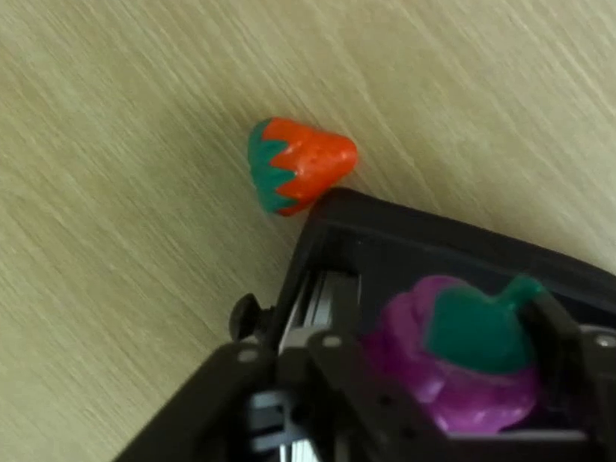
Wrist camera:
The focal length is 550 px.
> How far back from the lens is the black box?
0.261 metres.
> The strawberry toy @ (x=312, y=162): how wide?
0.041 metres.
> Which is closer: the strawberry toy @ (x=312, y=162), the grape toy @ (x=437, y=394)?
The grape toy.
